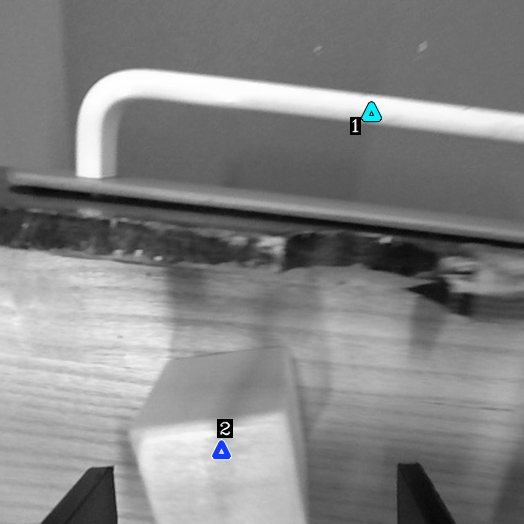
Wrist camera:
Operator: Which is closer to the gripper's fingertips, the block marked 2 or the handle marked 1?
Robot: The block
